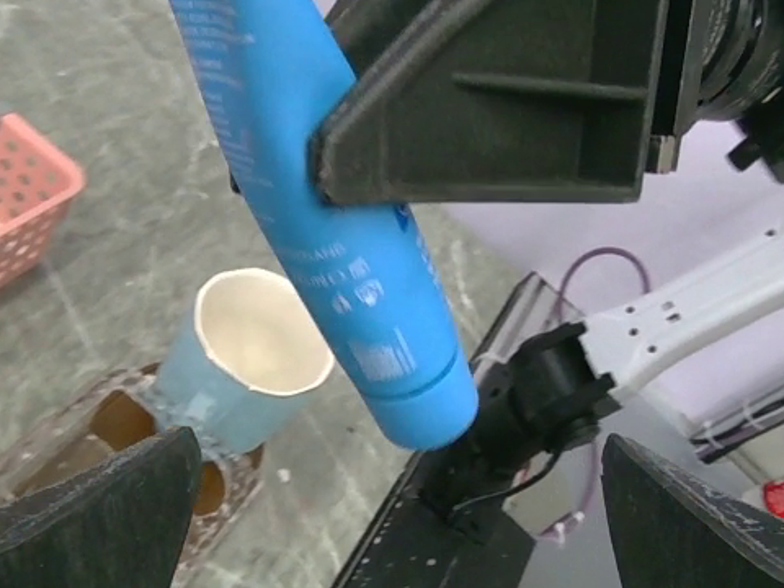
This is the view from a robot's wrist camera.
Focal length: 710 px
Straight-line range from the fingertips to the tube located at (271, 67): 7.7cm.
